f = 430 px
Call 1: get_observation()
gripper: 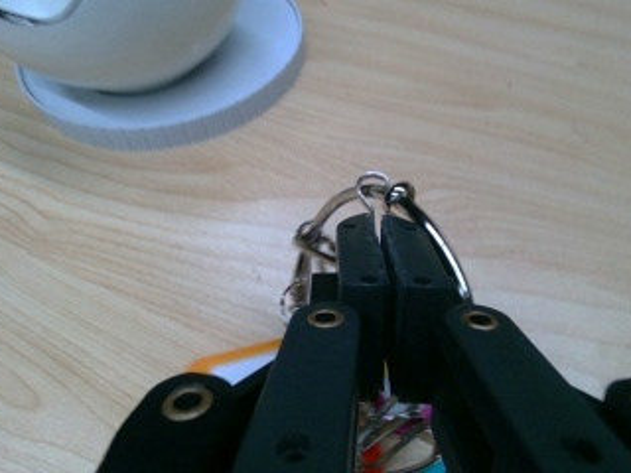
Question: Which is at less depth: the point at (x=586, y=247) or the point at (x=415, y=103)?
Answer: point at (x=586, y=247)

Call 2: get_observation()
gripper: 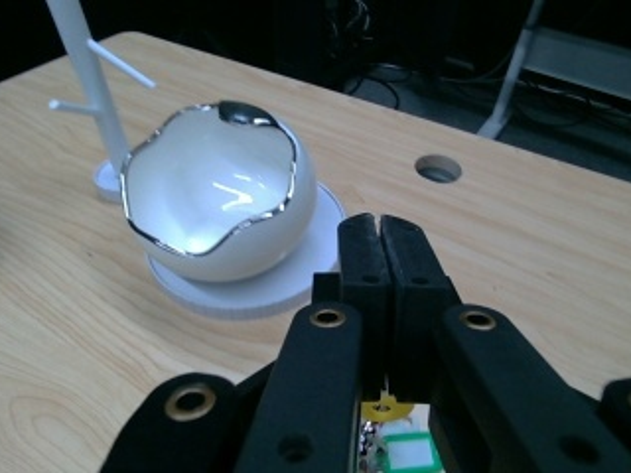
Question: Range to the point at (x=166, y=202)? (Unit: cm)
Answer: 34.0

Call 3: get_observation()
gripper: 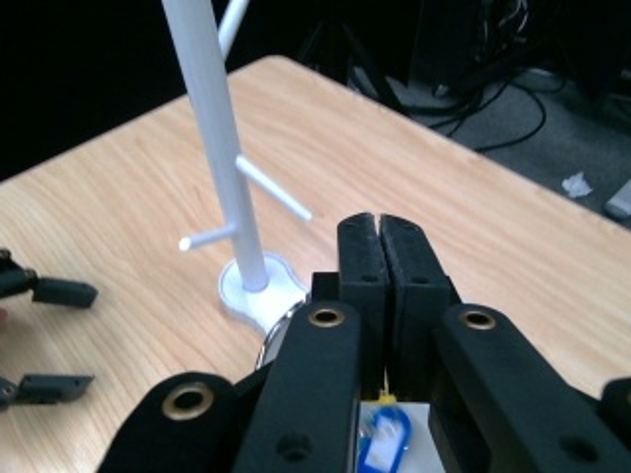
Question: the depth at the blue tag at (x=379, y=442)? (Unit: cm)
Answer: 23.6

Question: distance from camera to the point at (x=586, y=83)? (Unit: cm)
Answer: 136.6

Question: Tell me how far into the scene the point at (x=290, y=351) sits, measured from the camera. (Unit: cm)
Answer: 6.5

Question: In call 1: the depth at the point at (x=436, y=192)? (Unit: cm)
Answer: 20.5

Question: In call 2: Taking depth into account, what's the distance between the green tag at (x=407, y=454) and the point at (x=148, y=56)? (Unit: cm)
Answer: 60.7

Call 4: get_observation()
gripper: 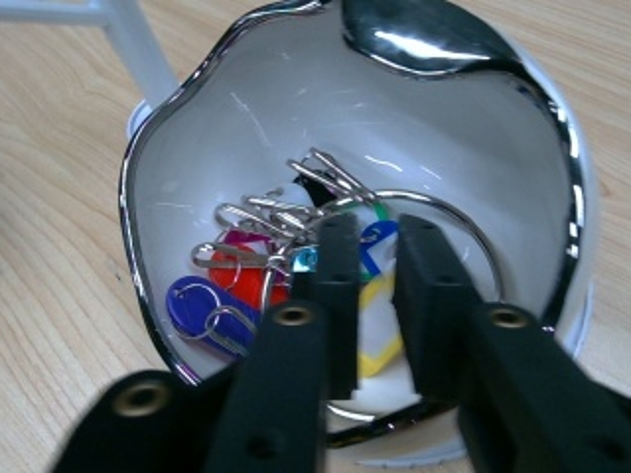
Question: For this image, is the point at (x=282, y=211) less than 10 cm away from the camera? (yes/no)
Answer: no

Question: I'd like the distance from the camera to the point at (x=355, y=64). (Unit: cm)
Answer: 14.4

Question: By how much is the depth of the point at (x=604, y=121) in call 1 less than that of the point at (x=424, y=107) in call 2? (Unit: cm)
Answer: 153.7

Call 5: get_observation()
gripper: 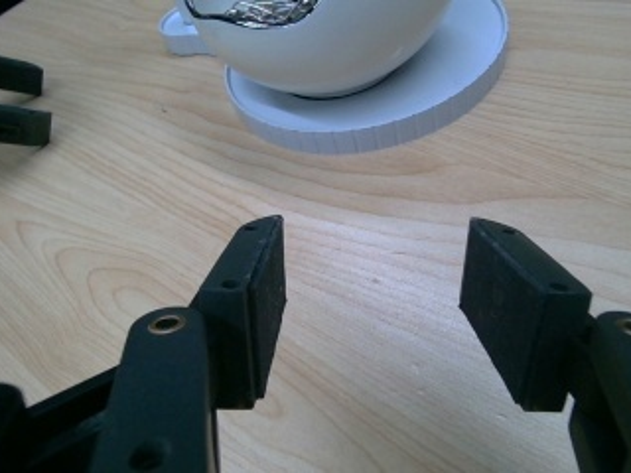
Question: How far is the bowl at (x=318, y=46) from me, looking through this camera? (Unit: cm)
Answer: 17.4

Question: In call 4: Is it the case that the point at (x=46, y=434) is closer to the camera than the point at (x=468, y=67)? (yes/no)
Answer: no

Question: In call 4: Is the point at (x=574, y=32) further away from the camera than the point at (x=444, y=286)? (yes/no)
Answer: yes

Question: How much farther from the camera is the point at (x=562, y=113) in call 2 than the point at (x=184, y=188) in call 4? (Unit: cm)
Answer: 160.6

